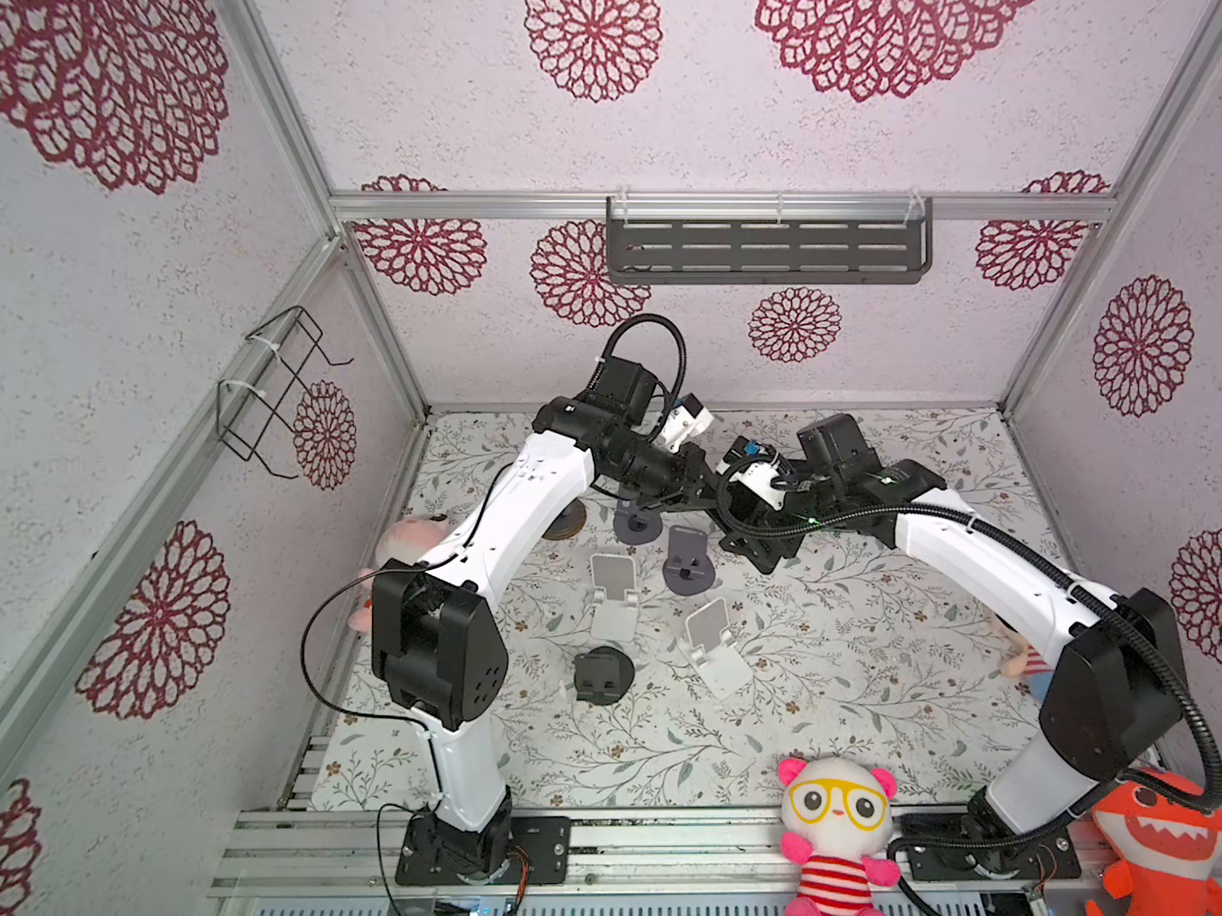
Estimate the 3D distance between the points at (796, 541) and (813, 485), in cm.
7.5
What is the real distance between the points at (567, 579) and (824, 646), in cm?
41.0
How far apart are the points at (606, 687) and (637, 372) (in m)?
0.439
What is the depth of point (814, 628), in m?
0.944
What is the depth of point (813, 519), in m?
0.711
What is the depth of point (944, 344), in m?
1.176
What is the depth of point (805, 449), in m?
0.702
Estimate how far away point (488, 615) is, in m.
0.480
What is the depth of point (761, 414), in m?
1.240
